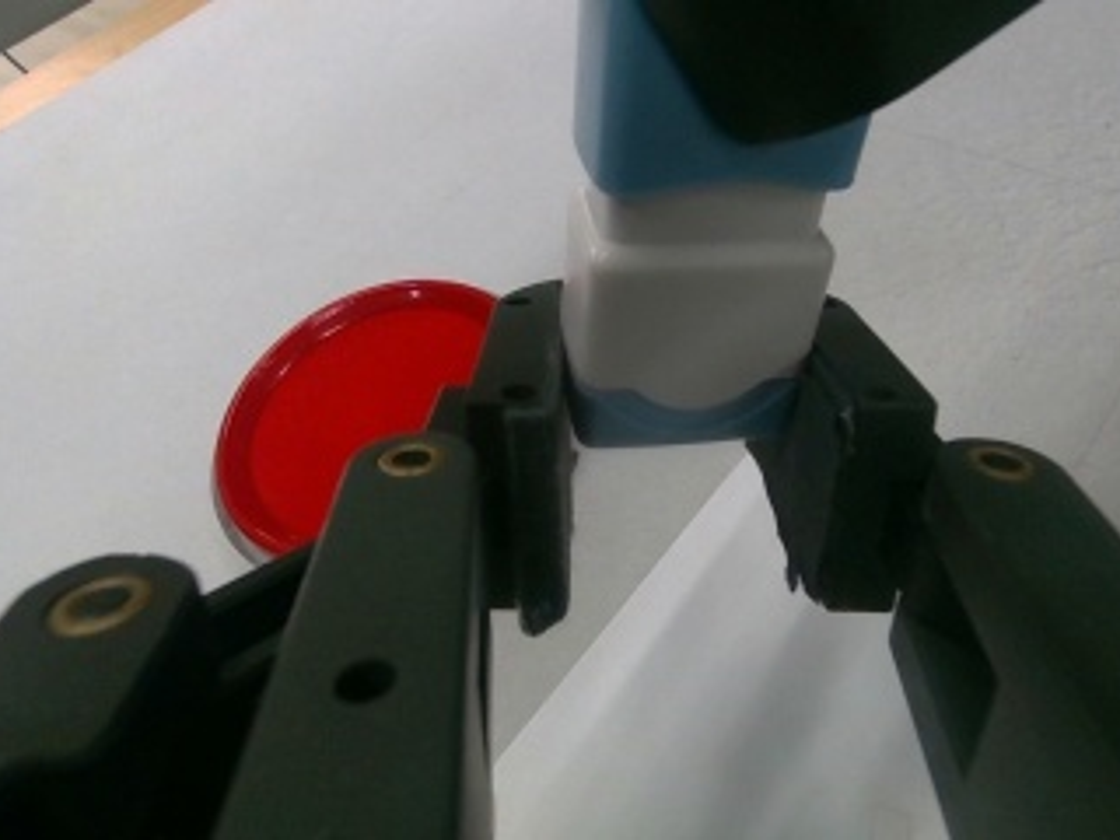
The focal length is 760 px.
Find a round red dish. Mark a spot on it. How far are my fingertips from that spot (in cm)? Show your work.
Where the fingertips would meet: pixel (646, 387), depth ≈ 10.8 cm
Round red dish: pixel (337, 393), depth ≈ 17.5 cm
Ahead = object depth - fingertip depth = 17.5 - 10.8 = 6.7 cm
Right of the fingertips ≈ -6.8 cm
Down from the fingertips ≈ -0.2 cm
Straight-line distance = √(ahead² + right² + down²) = √(6.7² + (-6.8)² + (-0.2)²) = 9.5 cm
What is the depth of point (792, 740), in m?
0.128
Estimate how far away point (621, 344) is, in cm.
7.3
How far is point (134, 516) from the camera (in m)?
0.182
